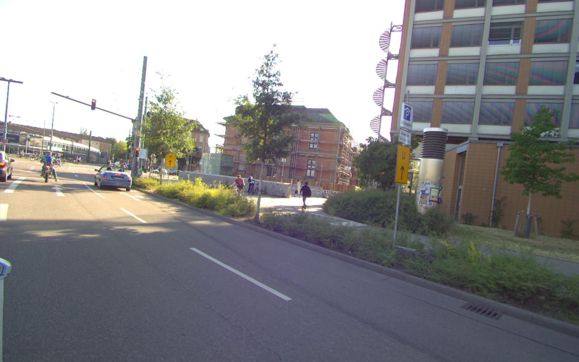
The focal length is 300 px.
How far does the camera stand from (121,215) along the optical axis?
30.7 feet

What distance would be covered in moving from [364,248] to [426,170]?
699 cm

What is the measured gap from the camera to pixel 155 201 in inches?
577

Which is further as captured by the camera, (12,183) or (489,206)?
(489,206)

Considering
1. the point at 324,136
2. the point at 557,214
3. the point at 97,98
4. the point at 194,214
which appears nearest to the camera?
the point at 194,214

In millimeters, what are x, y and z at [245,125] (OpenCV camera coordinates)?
(-1656, -2262, 10982)

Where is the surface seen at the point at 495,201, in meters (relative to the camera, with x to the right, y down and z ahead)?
(11.92, 0.71, 17.34)

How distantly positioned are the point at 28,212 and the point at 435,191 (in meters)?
13.6

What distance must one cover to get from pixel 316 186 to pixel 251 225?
105 ft

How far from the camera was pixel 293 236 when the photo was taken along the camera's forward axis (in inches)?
352

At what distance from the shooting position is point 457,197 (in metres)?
20.2

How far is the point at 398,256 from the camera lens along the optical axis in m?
6.82

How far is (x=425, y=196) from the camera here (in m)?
12.4

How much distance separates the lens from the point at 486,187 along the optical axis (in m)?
17.5

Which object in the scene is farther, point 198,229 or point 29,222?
point 198,229

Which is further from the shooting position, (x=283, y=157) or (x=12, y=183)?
(x=12, y=183)

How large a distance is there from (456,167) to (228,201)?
52.2 ft

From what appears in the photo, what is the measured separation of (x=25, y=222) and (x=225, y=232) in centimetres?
455

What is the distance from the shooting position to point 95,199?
12.4 metres

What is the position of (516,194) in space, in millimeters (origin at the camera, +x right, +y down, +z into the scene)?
(12838, 297, 16960)

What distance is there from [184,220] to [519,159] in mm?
13219

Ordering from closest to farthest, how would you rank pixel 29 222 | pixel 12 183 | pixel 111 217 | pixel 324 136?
pixel 29 222 < pixel 111 217 < pixel 12 183 < pixel 324 136

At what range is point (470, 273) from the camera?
18.5 ft
